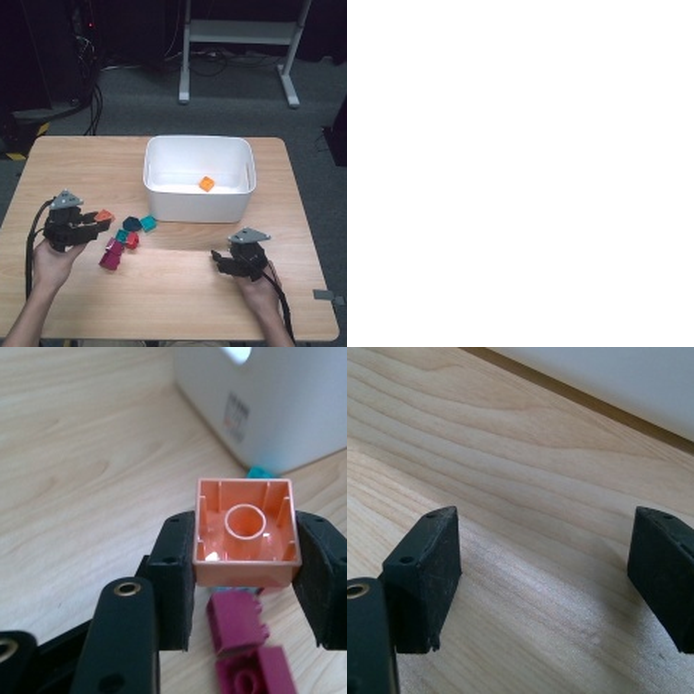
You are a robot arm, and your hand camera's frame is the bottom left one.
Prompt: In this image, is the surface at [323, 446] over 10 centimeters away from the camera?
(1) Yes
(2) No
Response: 1

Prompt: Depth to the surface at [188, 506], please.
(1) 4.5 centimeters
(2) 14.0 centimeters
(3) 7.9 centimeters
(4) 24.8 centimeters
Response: 4

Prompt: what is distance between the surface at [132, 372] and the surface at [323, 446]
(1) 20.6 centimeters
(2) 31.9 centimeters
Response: 1

